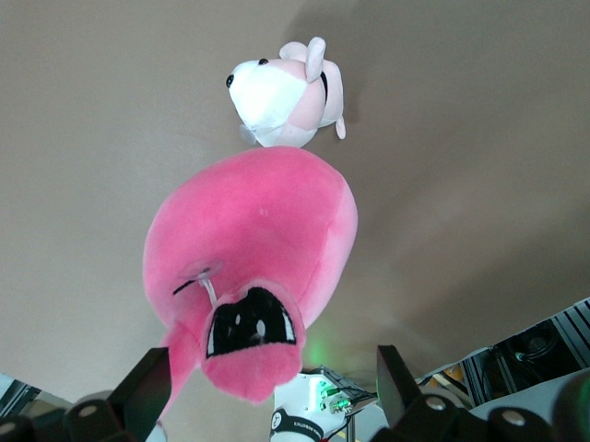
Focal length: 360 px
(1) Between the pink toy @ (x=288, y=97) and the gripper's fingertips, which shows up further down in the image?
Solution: the gripper's fingertips
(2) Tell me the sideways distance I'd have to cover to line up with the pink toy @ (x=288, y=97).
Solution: right 3 mm
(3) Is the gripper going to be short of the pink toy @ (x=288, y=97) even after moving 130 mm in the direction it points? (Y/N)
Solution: Y
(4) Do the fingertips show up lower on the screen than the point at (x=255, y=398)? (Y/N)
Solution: N
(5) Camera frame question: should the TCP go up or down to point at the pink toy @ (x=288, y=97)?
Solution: up
